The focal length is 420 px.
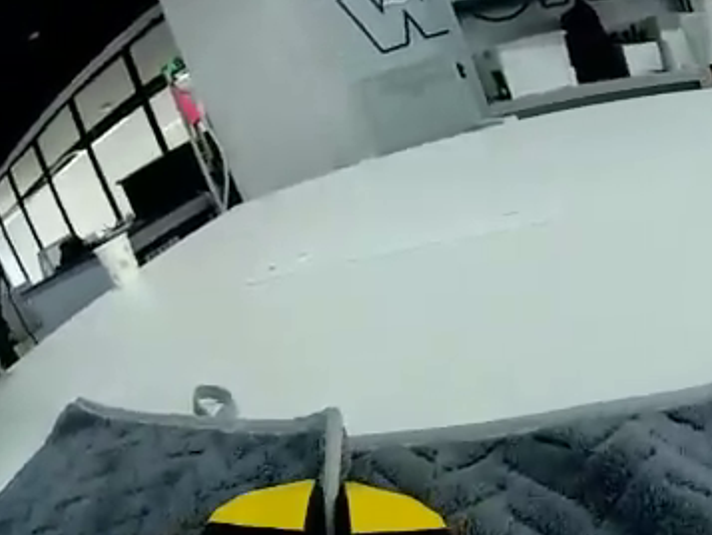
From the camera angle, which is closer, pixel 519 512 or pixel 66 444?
pixel 519 512

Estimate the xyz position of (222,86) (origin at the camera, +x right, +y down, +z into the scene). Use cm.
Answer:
(-83.1, -117.2, 243.4)

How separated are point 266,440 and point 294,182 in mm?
2545

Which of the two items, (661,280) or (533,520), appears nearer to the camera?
(533,520)

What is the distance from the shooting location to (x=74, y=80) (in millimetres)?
3430

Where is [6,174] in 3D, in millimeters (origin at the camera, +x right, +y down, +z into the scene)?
(-4602, -1347, 4105)

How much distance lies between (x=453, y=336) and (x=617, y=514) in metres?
0.125

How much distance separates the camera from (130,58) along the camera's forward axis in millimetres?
3205

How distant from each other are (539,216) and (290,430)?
24.2cm

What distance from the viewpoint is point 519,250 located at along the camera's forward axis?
25.9cm

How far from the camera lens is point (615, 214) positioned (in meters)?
0.254

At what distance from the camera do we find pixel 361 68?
243.0 cm

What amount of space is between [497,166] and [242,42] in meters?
2.377

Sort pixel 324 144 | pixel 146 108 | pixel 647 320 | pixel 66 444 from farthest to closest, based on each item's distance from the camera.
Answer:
pixel 146 108
pixel 324 144
pixel 66 444
pixel 647 320

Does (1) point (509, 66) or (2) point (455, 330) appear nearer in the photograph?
(2) point (455, 330)

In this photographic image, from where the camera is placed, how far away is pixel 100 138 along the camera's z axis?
3.677 m

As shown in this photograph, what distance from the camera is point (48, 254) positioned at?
2.583 m

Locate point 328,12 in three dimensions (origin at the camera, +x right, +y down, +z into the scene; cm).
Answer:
(-14.4, -160.7, 230.9)

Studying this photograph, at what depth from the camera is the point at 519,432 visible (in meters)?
0.125

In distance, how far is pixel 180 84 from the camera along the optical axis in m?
2.440

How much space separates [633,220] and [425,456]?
0.706ft

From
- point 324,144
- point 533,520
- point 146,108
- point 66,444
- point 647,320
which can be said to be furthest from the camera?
point 146,108

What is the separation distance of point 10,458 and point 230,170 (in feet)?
8.634
